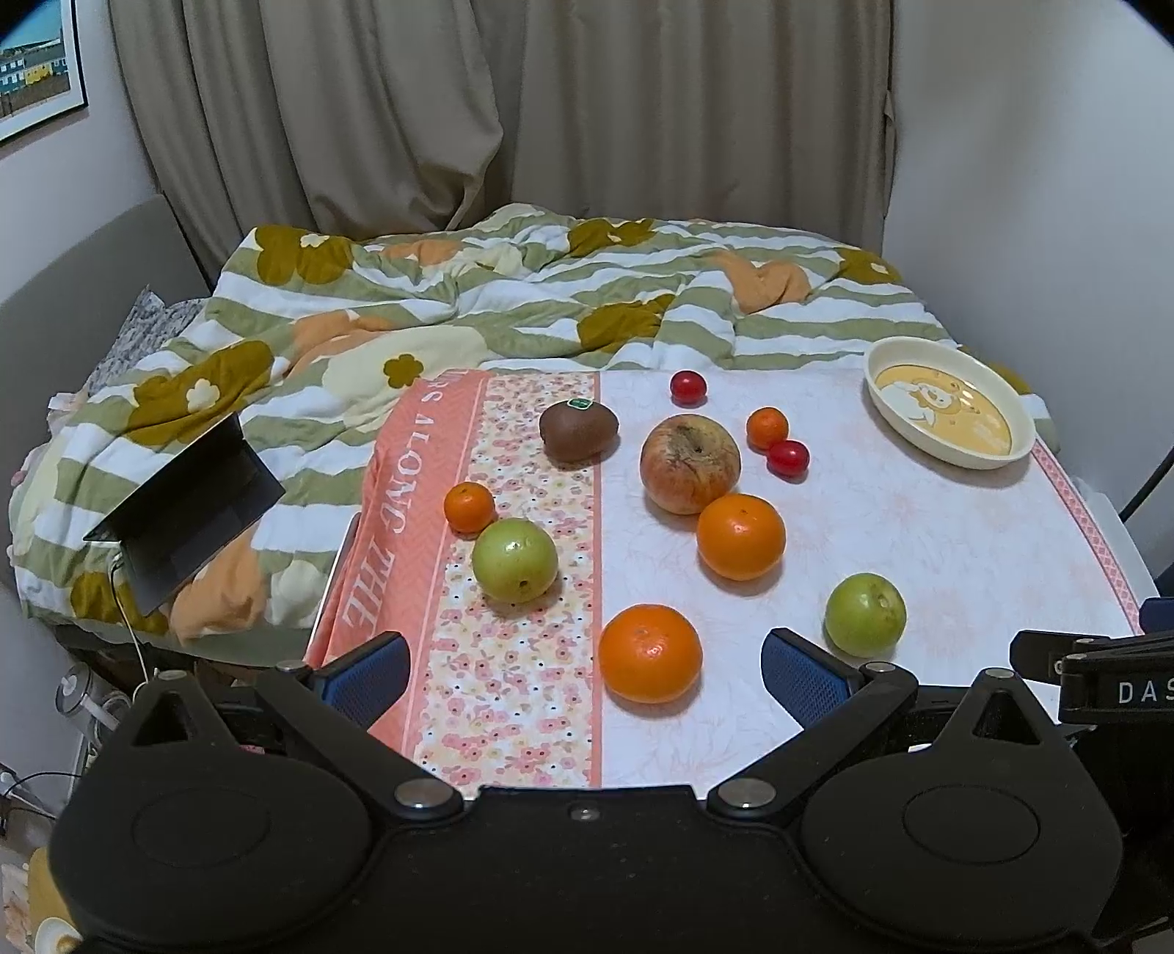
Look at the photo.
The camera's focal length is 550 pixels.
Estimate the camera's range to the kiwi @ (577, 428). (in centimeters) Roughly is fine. 42
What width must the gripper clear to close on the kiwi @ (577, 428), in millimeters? 61
